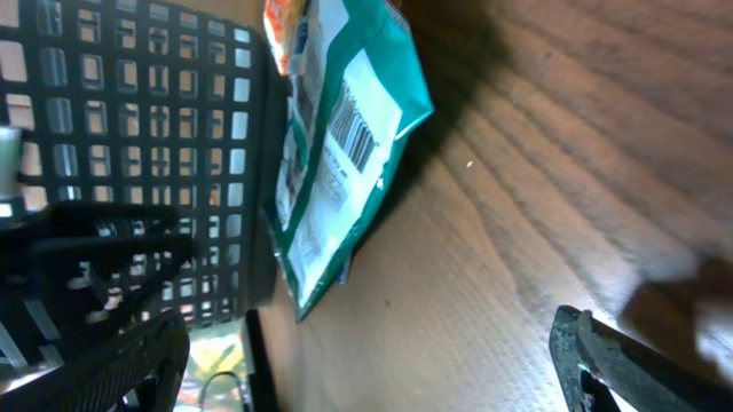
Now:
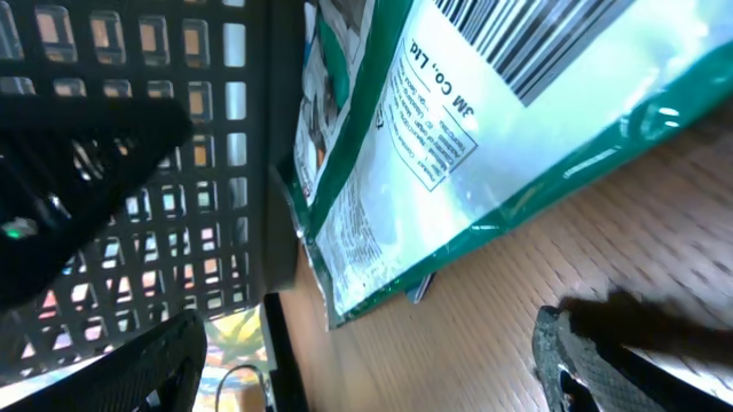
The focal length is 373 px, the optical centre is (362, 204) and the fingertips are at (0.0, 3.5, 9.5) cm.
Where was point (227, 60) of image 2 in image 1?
[234, 133]
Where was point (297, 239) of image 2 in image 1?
[275, 261]
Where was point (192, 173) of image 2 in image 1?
[205, 209]
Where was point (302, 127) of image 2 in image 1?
[282, 178]
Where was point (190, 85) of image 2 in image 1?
[208, 149]
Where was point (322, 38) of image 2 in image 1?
[294, 125]
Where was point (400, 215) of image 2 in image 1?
[326, 226]
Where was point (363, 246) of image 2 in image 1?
[311, 248]
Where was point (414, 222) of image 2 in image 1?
[332, 228]
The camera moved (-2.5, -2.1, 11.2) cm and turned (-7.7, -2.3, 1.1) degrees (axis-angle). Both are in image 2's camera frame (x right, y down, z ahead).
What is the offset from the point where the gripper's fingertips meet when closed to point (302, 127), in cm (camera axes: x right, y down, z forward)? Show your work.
Same point in image 1: (282, 178)
Lens distortion: small
Corrected for the turn = (282, 178) rotated by (7.7, 2.3, -1.1) degrees = (295, 129)
Shift in x = 295 − 302 = -7 px, too small to triangulate
Depth ≈ 23.0 cm
Right of the camera = (x − centre x) × depth / focal length = (302 − 362) × 23.0 / 373 = -3.7 cm
Down from the camera = (y − centre y) × depth / focal length = (127 − 204) × 23.0 / 373 = -4.7 cm
From the fingertips = (right, down, depth) − fingertips = (-3.7, -4.7, 23.0) − (0.0, 3.5, 9.5) = (-3.7, -8.2, 13.5) cm
Between the fingers? no
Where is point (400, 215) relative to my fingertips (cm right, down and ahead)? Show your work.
Same point in image 1: (326, 226)
Lens distortion: small
Corrected for the turn = (326, 226) rotated by (7.7, 2.3, -1.1) degrees = (341, 176)
Shift in x = 341 − 400 = -59 px
Pixels from centre = 341 − 362 = -21 px
Depth = (focal length × move right − pixels from centre × move ahead) / shift = (373 × (-2.5) − (-21) × 11.2) / (-59) = (-932.5 − (-235.2)) / (-59) = -697.3 / (-59) = 11.8 cm
Right of the camera = (x − centre x) × depth / focal length = (400 − 362) × 11.8 / 373 = 1.2 cm
Down from the camera = (y − centre y) × depth / focal length = (215 − 204) × 11.8 / 373 = 0.3 cm
From the fingertips = (right, down, depth) − fingertips = (1.2, 0.3, 11.8) − (0.0, 3.5, 9.5) = (1.2, -3.2, 2.3) cm
Between the fingers? no
